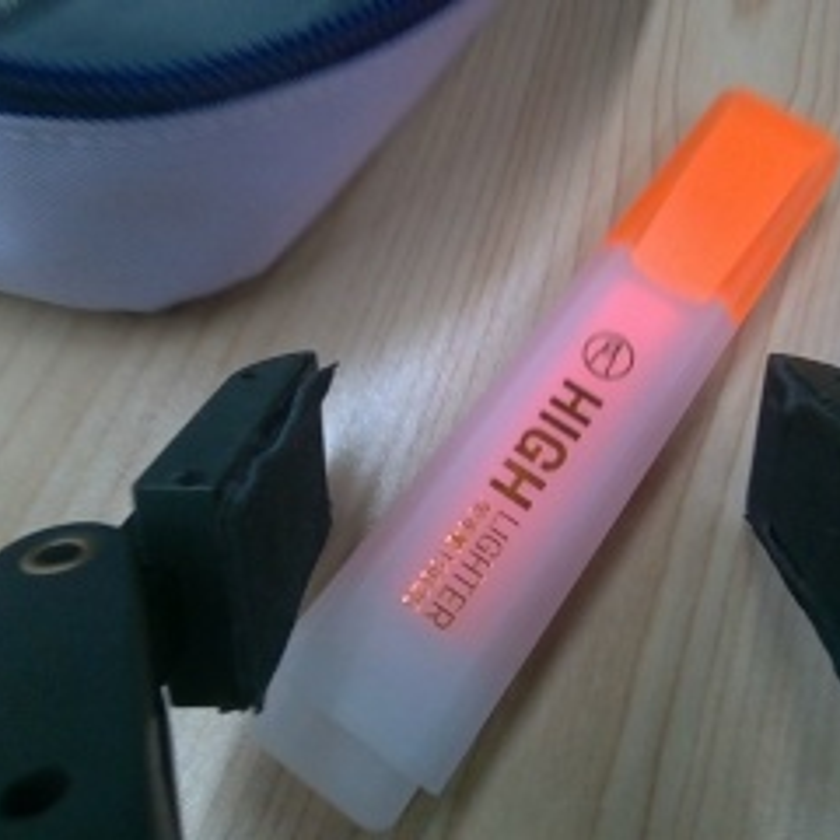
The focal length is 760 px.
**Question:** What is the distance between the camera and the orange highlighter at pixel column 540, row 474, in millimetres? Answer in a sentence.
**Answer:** Relative to the camera, the orange highlighter at pixel column 540, row 474 sits at a depth of 98 mm.

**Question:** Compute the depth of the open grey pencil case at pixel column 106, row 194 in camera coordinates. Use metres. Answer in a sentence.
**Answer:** From the lens, the open grey pencil case at pixel column 106, row 194 is about 0.094 m away.

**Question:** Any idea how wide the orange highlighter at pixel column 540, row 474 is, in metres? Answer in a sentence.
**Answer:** Side to side, the width of the orange highlighter at pixel column 540, row 474 is about 0.025 m.

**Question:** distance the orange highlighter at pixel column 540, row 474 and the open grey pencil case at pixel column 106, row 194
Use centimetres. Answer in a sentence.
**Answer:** The distance separating the orange highlighter at pixel column 540, row 474 and the open grey pencil case at pixel column 106, row 194 is roughly 6.5 cm.

